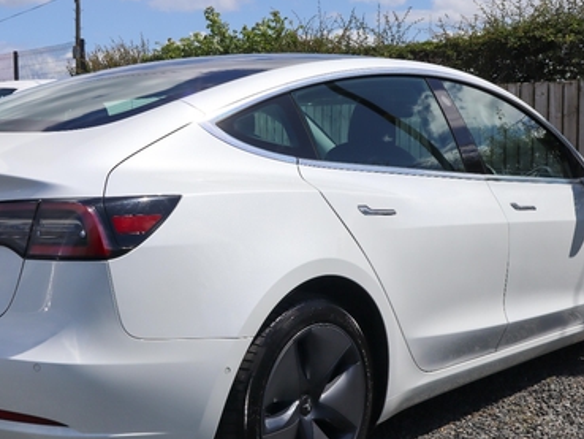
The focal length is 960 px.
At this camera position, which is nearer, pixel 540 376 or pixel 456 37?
pixel 540 376

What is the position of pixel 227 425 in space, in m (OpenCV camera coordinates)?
(-0.19, 0.61, 2.81)

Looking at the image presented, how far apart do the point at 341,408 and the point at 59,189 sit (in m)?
1.22

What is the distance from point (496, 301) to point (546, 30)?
18.2 ft

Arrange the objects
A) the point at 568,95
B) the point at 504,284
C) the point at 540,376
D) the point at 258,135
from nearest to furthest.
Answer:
1. the point at 258,135
2. the point at 504,284
3. the point at 540,376
4. the point at 568,95

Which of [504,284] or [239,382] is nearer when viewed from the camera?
[239,382]

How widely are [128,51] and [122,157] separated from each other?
13.8 m

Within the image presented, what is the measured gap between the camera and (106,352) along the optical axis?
2.56m

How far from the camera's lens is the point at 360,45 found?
1089 cm

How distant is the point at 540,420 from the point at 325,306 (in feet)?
5.06

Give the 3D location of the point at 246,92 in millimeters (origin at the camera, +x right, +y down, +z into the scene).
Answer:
(-153, -421, 3189)

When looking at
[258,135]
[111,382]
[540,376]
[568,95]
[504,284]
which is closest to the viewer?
[111,382]

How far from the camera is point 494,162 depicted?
4152 millimetres

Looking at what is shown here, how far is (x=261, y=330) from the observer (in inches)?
113

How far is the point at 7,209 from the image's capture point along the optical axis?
262 cm

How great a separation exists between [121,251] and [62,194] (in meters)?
0.23

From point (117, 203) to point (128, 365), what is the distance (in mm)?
443

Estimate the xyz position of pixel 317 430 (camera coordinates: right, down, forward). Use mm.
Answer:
(82, 686, 3119)

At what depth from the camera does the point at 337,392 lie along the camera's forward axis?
10.4ft

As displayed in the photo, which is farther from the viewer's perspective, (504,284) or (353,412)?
(504,284)

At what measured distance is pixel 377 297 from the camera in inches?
129

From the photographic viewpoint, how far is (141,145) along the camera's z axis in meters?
2.80

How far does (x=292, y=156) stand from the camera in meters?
3.15
